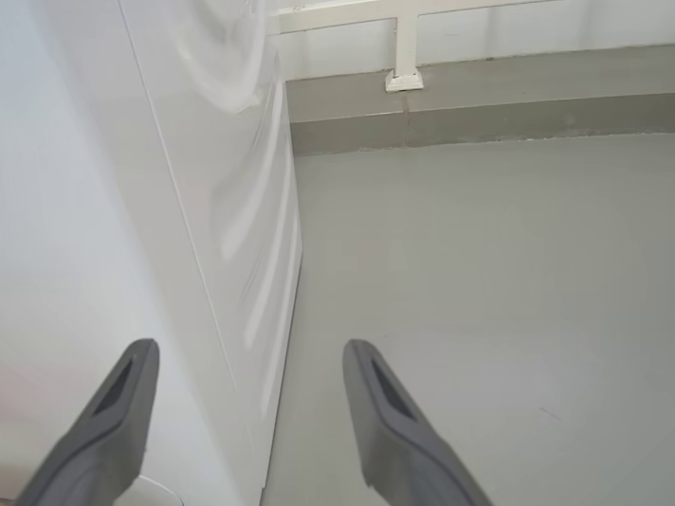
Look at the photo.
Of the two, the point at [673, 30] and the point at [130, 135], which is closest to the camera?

The point at [130, 135]

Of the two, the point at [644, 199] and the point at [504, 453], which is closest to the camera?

The point at [504, 453]

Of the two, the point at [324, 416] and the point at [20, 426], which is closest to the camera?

The point at [20, 426]

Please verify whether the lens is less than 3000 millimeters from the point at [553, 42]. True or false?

True

